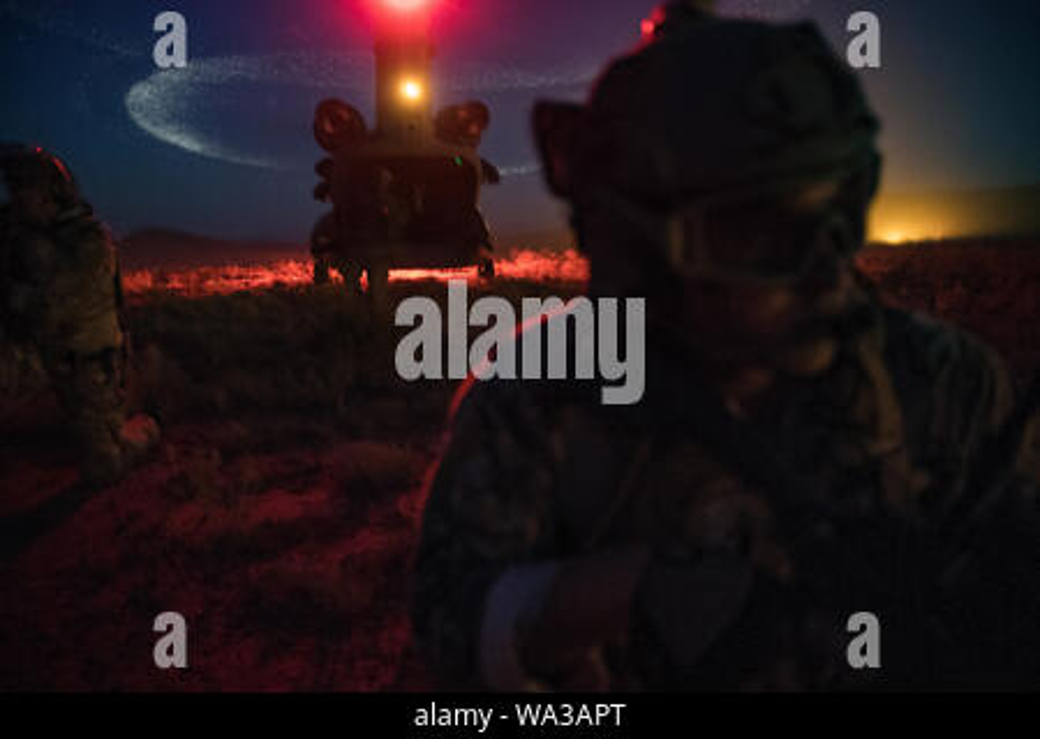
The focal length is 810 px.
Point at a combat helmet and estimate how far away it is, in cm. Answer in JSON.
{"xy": [715, 146], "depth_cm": 64.6}
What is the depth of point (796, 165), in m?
0.648
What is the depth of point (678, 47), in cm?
67.4
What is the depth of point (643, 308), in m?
0.722
